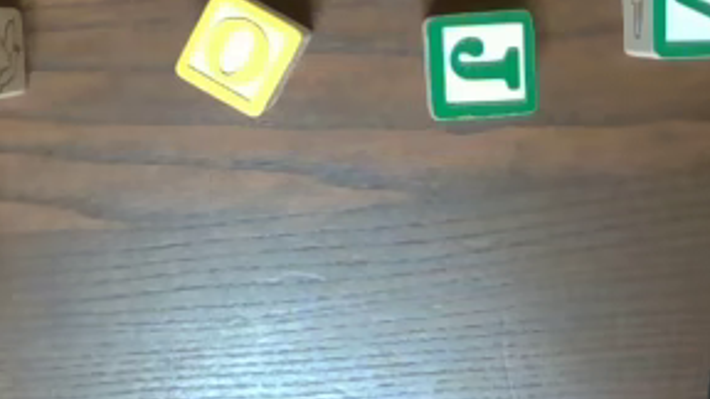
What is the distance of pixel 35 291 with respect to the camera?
284 mm

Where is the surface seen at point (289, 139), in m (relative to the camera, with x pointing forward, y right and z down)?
(0.268, -0.022, -0.021)

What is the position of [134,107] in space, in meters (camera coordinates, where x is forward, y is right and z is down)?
(0.268, -0.076, -0.032)

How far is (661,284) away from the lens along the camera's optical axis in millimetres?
272

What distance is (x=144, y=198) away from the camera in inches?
10.82

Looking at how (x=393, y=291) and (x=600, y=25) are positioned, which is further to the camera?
(x=393, y=291)

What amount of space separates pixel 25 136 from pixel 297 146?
0.096 metres

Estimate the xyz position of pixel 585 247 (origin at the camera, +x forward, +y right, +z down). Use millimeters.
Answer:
(271, 74, 15)

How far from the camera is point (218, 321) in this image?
0.283 metres

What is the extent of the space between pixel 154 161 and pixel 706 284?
0.186 meters

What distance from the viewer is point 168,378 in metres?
0.288

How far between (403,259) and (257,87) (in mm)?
80

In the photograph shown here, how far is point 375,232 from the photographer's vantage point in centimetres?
27.3

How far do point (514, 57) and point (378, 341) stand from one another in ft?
0.358

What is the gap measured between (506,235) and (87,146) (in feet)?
0.478

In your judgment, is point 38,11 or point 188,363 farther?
point 188,363

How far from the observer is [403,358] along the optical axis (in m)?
0.282

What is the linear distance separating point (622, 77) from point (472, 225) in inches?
2.64

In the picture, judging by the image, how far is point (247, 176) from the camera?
271 millimetres

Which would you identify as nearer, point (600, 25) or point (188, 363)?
point (600, 25)

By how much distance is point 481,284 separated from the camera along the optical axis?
0.275 metres
